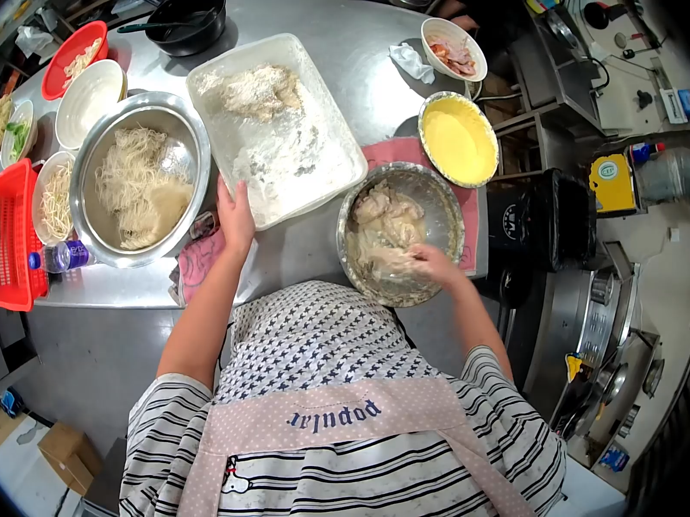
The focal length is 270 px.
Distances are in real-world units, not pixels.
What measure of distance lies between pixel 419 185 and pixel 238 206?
383 mm

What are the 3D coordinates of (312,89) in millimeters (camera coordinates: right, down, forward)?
(-67, -365, 487)

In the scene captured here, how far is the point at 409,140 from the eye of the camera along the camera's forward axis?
585 mm

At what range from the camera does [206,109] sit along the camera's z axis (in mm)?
466

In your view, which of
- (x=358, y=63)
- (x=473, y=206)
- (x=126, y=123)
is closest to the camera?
(x=126, y=123)

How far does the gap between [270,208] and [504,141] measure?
1589 mm

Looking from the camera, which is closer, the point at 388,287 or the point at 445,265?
the point at 445,265

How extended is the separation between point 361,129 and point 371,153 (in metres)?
0.064

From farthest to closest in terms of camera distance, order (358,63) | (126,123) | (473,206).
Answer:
(473,206) → (358,63) → (126,123)

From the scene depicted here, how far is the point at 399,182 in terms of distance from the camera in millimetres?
563

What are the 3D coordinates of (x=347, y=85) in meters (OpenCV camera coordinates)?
(0.013, -0.415, 0.538)

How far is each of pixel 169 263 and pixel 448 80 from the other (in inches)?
34.22

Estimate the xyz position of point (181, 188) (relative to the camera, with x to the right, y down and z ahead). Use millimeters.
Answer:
(-323, -137, 442)

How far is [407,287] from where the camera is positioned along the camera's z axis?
57.7 cm

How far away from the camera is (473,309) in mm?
406

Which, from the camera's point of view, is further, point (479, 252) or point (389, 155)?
point (479, 252)

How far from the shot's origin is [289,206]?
1.720 ft

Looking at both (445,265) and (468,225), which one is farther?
(468,225)

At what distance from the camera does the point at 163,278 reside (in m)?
0.486

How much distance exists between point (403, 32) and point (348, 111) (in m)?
0.363

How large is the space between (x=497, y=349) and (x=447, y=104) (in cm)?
55.8

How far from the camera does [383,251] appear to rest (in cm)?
52.5

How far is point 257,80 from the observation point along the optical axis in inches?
16.45
